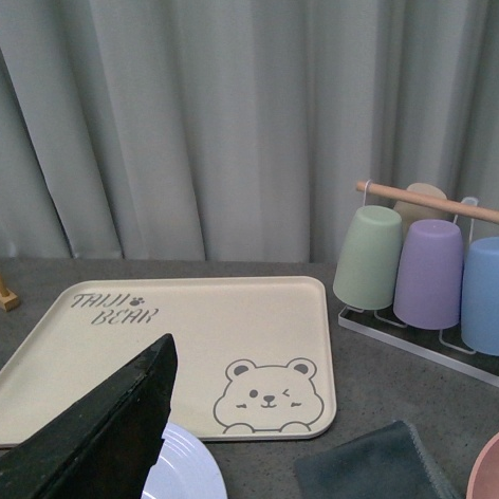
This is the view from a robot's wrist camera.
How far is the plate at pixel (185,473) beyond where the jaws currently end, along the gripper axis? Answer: It's 5.5 inches.
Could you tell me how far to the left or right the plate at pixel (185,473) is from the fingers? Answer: I'd say 4.4 inches to the left.
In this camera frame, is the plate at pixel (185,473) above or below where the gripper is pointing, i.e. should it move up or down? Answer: Shift down, then it points at the plate at pixel (185,473).
